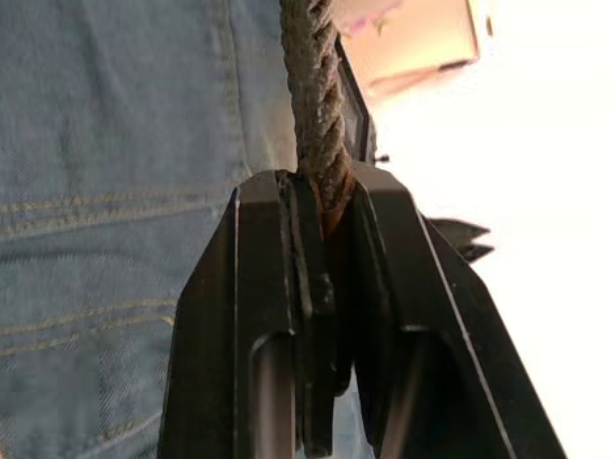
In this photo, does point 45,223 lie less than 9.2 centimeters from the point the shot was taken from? no
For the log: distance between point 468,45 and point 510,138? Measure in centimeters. 11.8 centimeters
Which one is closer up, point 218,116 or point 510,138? point 218,116
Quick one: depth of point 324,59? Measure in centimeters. 7.6 centimeters
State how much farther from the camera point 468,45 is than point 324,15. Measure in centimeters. 47.3 centimeters
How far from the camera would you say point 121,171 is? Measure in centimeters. 20.3 centimeters
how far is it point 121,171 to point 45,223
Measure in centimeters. 4.5 centimeters
